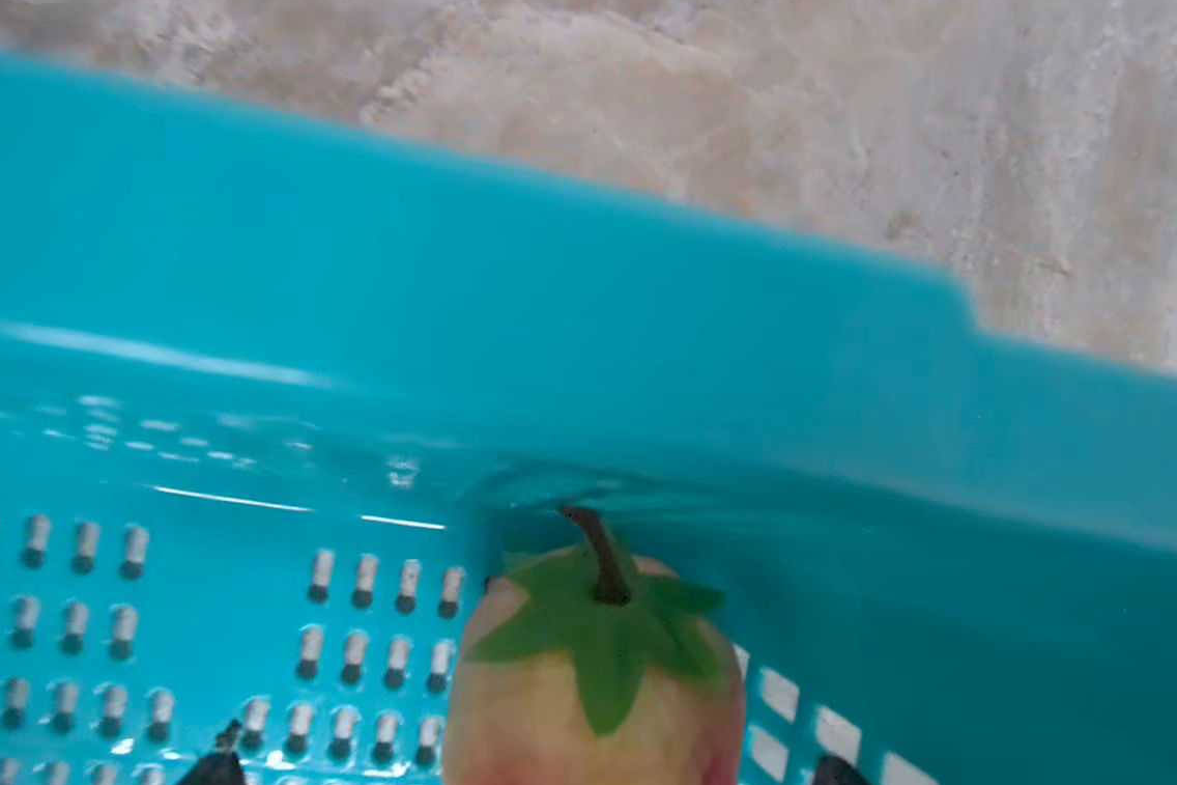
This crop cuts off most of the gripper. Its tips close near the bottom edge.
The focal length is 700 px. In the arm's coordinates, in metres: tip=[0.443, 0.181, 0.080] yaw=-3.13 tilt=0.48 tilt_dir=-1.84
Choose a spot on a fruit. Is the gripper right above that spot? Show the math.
Fruit: at (594, 764)
Spot straight below the gripper: (539, 751)
Error right in the image ≈ 0.007 m
Error up in the image ≈ 0.000 m
Image right, in the arm's axes = (cos(yaw), sin(yaw)) = (cos(-3.13), sin(-3.13)) = (-1.000, -0.012)
Image up, in the arm's axes = (-sin(yaw), cos(yaw)) = (0.012, -1.000)
Move = error right × image right + error up × image up = 0.007 × (-1.000, -0.012) + 0.000 × (0.012, -1.000) = (-0.007, 0.000) m
Goal = tip + move = (0.443, 0.181) + (-0.007, 0.000) = (0.436, 0.181) m
Length of the move = √((-0.007)² + 0.000²) = 0.007 m
Lined up (within 0.02 m)? 0.007 < 0.02, so yes
